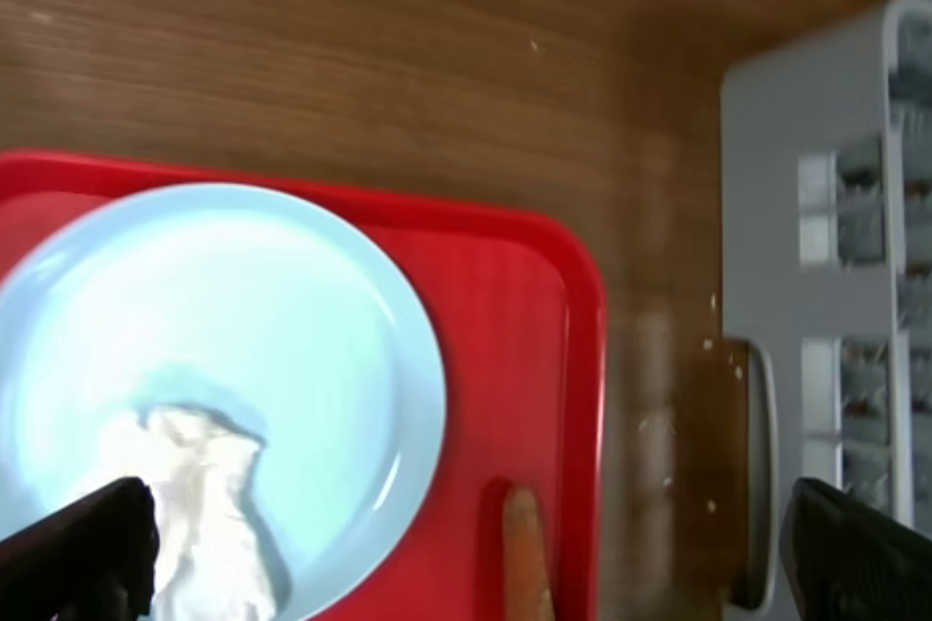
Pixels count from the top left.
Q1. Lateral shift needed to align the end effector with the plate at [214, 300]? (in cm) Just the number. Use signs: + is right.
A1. -11.1

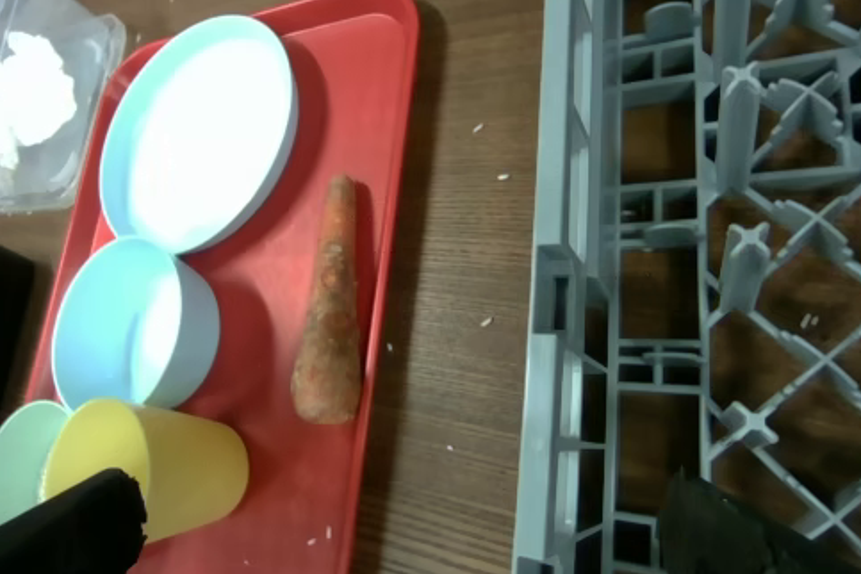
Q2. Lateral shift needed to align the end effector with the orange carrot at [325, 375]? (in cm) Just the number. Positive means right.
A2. -3.7

